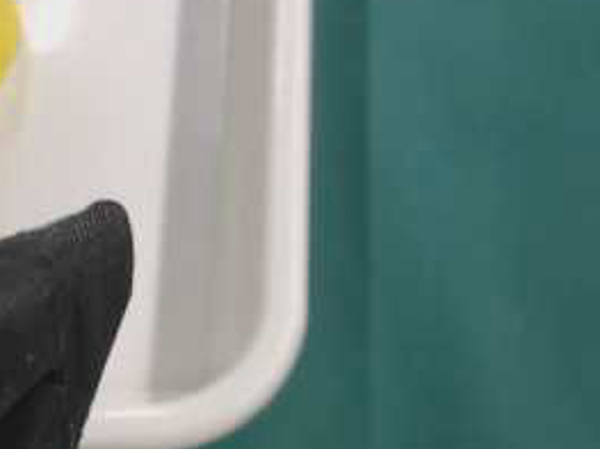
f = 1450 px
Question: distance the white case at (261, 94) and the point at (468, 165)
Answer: 6cm

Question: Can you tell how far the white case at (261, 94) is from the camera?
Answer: 36cm

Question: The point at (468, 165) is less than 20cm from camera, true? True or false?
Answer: false

